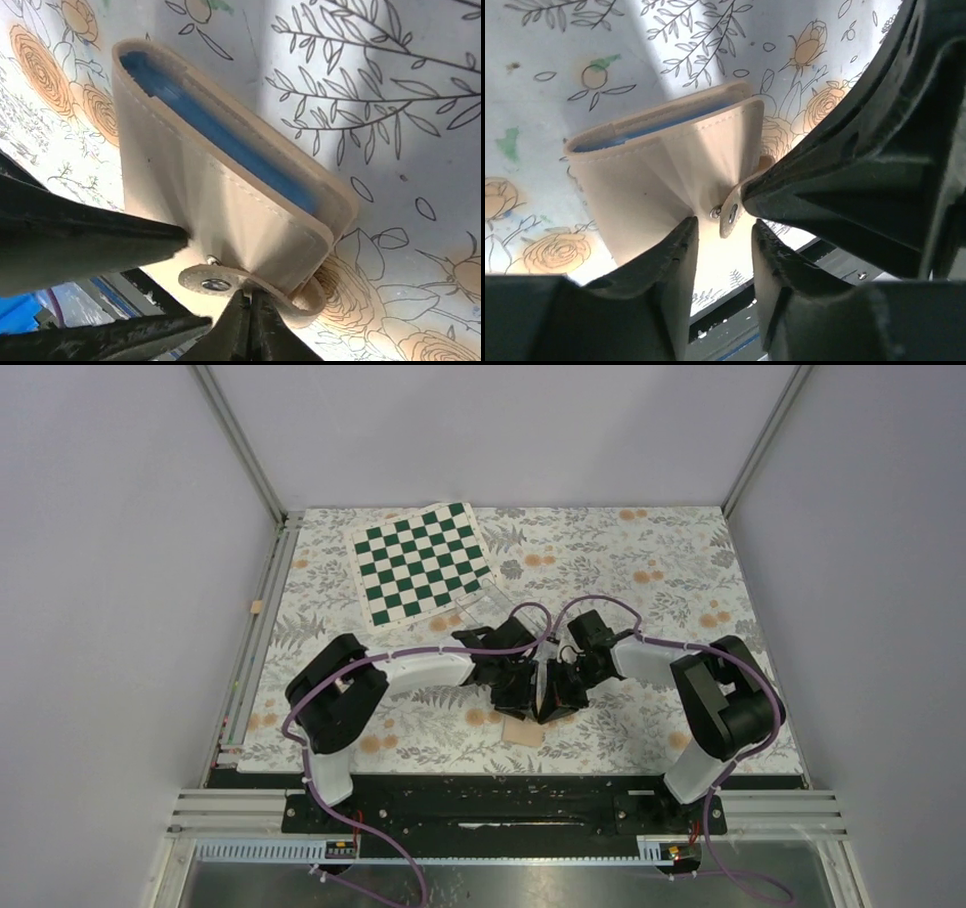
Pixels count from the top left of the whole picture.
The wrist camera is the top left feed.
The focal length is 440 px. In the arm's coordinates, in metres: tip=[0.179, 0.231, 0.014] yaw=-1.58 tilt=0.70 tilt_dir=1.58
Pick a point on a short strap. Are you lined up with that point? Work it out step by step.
Short strap: at (211, 282)
Where the gripper would land if lowered straight down: (278, 272)
Offset right in the picture ≈ -0.011 m
Offset up in the picture ≈ 0.006 m, ignoring height (the point only appears below the landing spot because of the viewpoint)
Picture right, in the arm's axes = (cos(yaw), sin(yaw)) = (cos(-1.58), sin(-1.58)) = (-0.009, -1.000)
Picture up, in the arm's axes = (-sin(yaw), cos(yaw)) = (1.000, -0.009)
Move = offset right × picture right + offset up × picture up = -0.011 × (-0.009, -1.000) + 0.006 × (1.000, -0.009) = (0.006, 0.011) m
Target = tip + move = (0.179, 0.231) + (0.006, 0.011) = (0.185, 0.242) m
Length of the move = √(0.006² + 0.011²) = 0.013 m
Lined up (within 0.02 m)? 0.013 < 0.02, so yes
